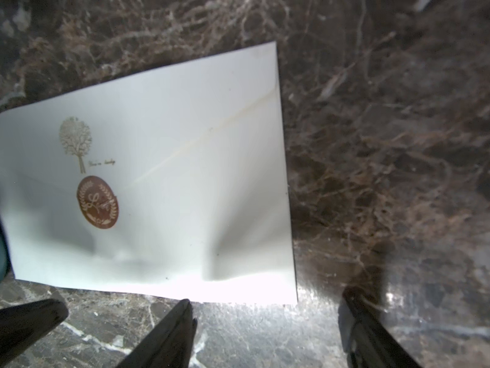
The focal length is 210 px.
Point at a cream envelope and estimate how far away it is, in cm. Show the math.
Location: (136, 170)
Endpoints: (123, 77), (141, 293)
Apparent size = sqrt((141 - 123)^2 + (293 - 77)^2) = 217 px
True size: about 11.7 cm
Distance from the camera = focal length * true size / apparent size = 210 * 11.7 / 217 = 11.3 cm
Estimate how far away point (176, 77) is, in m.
0.097
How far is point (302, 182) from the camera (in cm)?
9.1
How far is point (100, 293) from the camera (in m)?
0.142
